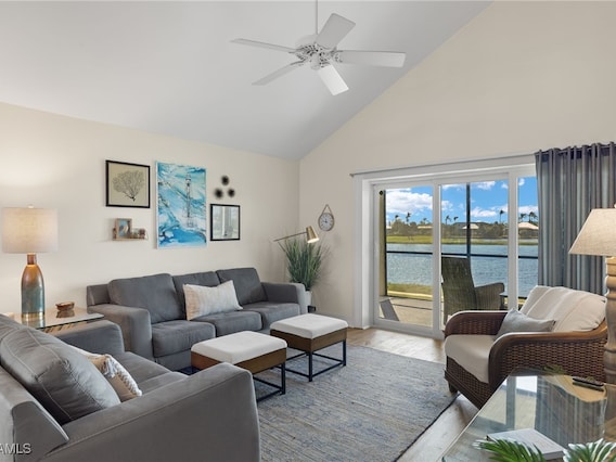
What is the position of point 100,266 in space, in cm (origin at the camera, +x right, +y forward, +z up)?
(-199, 359, -34)

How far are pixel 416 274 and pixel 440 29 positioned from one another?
9.29 ft

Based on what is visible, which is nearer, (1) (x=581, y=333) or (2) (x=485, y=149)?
(1) (x=581, y=333)

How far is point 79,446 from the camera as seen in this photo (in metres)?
1.19

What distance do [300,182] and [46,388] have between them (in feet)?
15.4

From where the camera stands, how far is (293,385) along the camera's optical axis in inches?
126

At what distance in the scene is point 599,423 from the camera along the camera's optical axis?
65.2 inches

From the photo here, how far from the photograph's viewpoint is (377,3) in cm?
350

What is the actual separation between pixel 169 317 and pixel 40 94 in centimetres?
223

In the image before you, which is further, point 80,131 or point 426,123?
point 426,123

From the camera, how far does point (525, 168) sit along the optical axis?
3.94 m

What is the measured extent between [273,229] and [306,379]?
2485 millimetres

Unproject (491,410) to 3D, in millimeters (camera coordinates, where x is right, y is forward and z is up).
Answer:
(873, 1798, -853)

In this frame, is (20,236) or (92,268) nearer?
(20,236)

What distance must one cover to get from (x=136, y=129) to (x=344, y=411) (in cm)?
330

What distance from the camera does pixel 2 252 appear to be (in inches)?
113

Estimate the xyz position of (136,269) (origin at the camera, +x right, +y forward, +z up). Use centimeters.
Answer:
(-178, 386, -40)

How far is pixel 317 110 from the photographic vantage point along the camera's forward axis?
469cm

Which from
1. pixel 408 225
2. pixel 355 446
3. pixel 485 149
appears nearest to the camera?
pixel 355 446

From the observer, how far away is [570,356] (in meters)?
2.37

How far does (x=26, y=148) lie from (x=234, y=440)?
2977 mm

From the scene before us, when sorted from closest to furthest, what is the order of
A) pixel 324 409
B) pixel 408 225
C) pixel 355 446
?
pixel 355 446, pixel 324 409, pixel 408 225

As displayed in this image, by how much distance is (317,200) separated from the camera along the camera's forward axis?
5.53m
